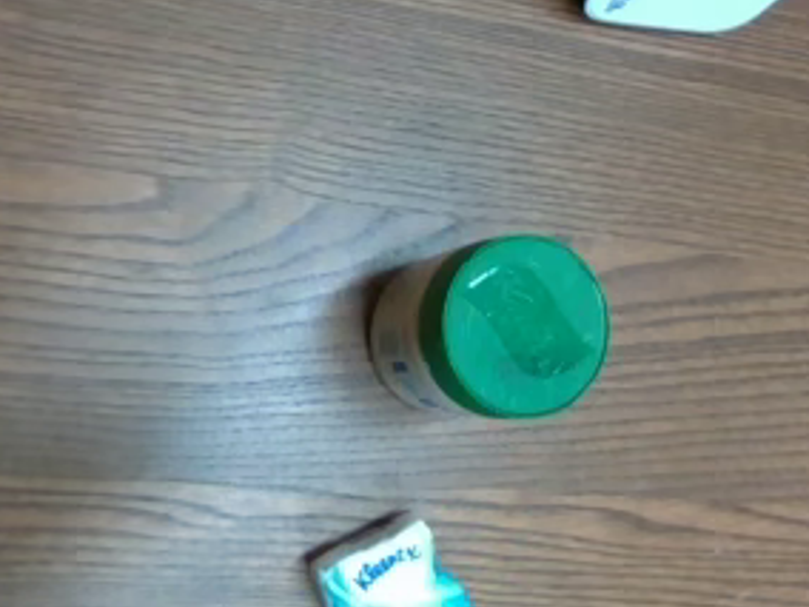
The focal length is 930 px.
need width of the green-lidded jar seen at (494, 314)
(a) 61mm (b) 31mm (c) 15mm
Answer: a
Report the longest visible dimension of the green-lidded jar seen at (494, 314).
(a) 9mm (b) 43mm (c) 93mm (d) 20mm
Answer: c
